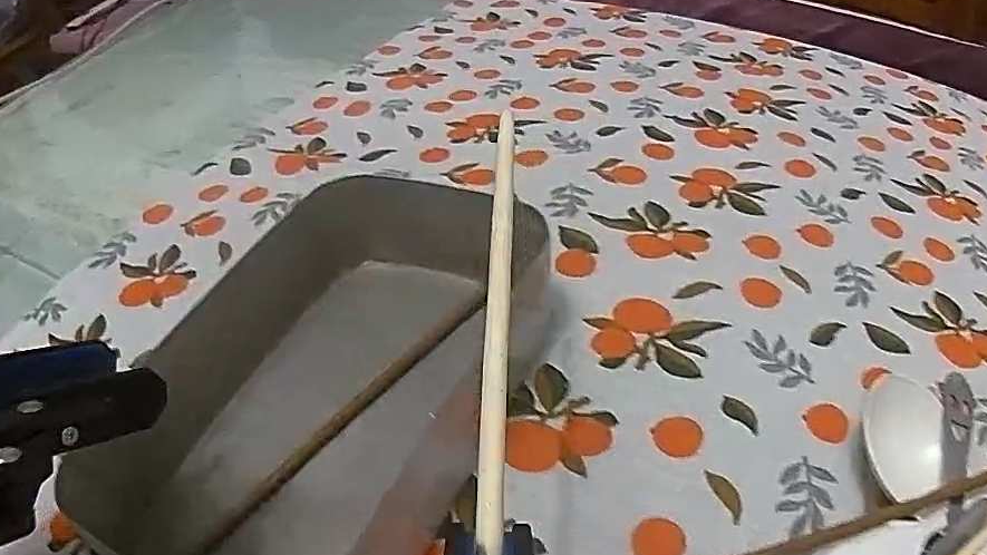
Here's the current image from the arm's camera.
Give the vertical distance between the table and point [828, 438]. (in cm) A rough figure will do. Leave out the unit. 0
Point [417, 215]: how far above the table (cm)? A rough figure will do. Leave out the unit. 4
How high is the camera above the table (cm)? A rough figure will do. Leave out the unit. 22
